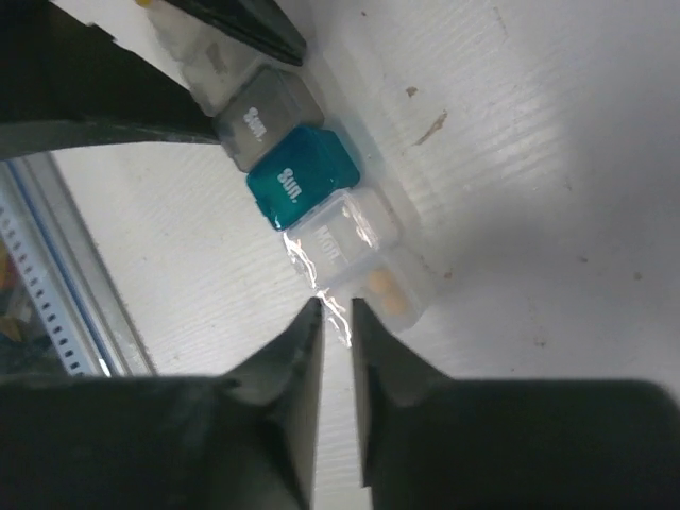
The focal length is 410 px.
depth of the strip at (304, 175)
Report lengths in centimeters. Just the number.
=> 16.0
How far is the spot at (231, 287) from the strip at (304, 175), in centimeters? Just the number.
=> 9.4
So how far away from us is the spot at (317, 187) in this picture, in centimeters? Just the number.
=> 15.8
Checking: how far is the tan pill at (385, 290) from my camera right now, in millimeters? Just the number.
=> 165
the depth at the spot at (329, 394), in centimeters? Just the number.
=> 21.1
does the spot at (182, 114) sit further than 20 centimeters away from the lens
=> No
